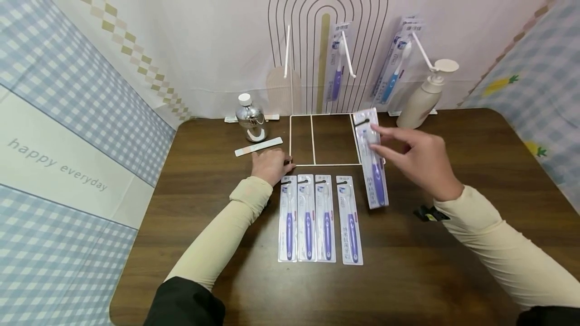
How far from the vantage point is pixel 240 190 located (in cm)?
44.1

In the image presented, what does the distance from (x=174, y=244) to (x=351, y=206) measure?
42.5cm

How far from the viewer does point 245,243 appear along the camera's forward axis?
492 mm

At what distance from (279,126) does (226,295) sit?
501 mm

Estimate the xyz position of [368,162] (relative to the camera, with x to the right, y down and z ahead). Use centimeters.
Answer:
(15.7, -0.2, 42.1)

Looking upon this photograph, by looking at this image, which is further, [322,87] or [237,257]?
[322,87]

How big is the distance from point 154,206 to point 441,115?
862 mm

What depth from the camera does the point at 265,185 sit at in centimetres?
45.8

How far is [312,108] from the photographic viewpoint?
0.677 metres

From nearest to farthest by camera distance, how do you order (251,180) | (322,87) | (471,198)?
(471,198) < (251,180) < (322,87)

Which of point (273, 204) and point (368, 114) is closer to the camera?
point (368, 114)

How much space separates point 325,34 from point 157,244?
0.655 metres

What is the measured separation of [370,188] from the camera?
0.448 meters

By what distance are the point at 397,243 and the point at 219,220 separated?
0.375 metres

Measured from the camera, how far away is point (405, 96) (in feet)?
2.109

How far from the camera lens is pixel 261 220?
0.522 meters

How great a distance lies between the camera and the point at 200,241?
373 millimetres

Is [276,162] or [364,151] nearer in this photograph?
[364,151]

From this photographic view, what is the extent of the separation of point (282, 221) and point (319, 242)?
0.325 ft

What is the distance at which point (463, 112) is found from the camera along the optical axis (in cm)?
66.2

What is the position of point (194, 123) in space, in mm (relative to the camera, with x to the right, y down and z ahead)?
(-309, -144, 710)

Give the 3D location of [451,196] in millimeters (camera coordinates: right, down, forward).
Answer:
(247, 56, 328)

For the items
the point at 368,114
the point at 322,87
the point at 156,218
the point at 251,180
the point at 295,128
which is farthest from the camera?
the point at 295,128
